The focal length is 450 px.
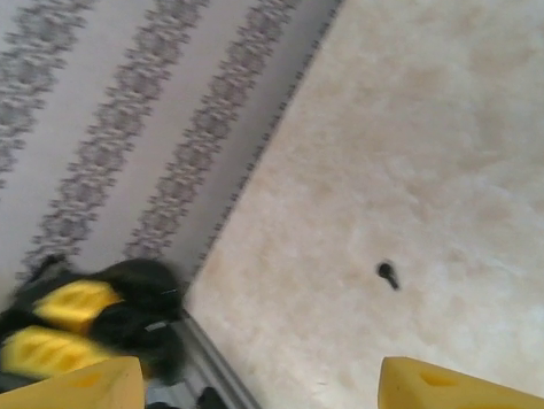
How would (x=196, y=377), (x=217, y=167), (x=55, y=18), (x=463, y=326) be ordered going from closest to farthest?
(x=463, y=326), (x=55, y=18), (x=196, y=377), (x=217, y=167)

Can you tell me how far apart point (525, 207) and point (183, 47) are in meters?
0.501

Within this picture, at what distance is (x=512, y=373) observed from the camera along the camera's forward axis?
36.1cm

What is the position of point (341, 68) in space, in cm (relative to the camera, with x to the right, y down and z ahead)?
(10.0, -19.6, 65.5)

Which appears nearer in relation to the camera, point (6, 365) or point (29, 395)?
point (29, 395)

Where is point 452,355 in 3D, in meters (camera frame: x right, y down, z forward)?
(0.159, 0.133, 0.399)

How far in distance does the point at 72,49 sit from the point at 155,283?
52.1 cm

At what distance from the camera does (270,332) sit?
0.570 metres

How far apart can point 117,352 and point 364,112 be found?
48.3cm

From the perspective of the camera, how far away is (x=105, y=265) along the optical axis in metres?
0.713

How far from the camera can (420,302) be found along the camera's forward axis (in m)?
0.439

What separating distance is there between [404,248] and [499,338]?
0.416 ft

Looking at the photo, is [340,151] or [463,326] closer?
[463,326]

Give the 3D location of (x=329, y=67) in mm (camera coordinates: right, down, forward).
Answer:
(86, -204, 676)

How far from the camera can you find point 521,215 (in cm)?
40.0

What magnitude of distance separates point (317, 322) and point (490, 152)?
0.845 feet

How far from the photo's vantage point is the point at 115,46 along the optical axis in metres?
0.616

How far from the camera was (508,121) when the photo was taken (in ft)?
1.445

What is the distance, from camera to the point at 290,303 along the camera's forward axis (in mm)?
561

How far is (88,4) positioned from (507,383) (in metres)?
0.629

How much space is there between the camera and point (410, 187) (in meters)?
0.496

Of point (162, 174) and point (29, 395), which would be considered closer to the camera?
point (29, 395)

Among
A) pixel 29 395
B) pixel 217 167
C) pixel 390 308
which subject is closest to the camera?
pixel 29 395
